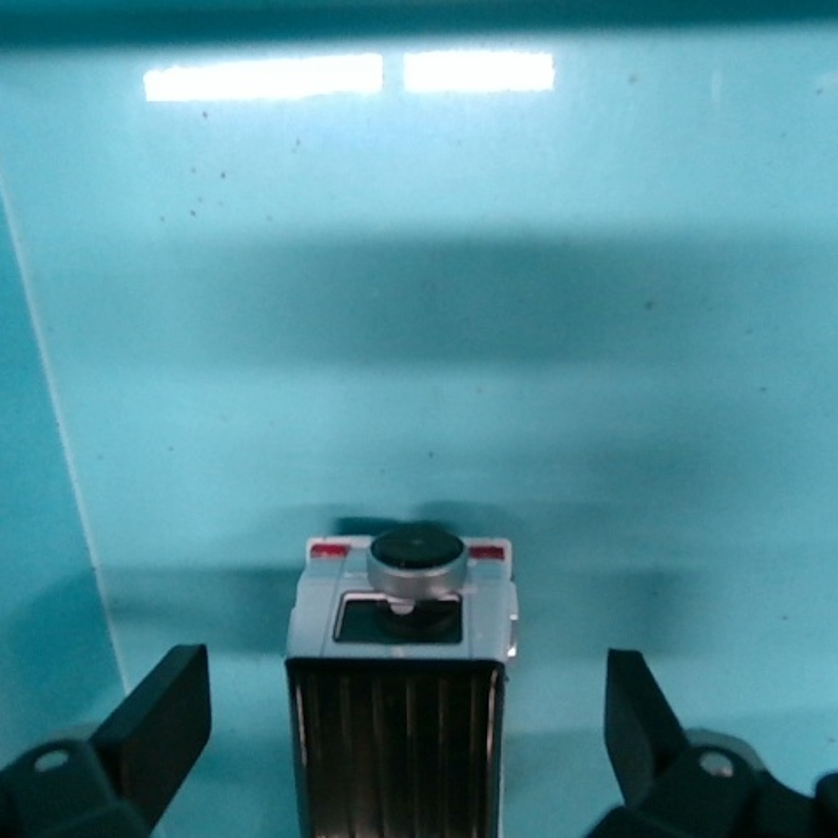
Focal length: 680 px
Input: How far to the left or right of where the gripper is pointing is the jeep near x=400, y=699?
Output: 1 mm to the left to line up with the jeep near x=400, y=699.
